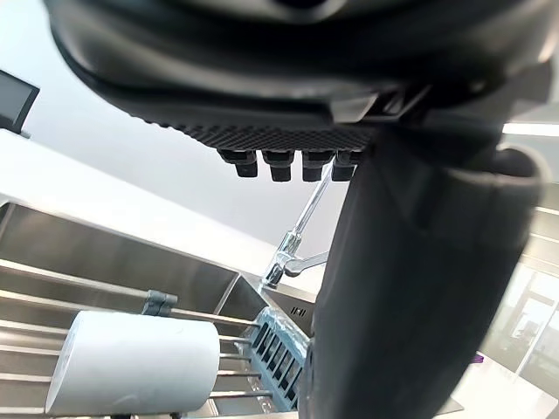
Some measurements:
Q: Depth estimate for the cup, please. Report lengths in cm. Tell me briefly.
A: About 21.6 cm.
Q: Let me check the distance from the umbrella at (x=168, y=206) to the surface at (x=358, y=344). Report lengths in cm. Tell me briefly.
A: No umbrella in view, so I can't say.
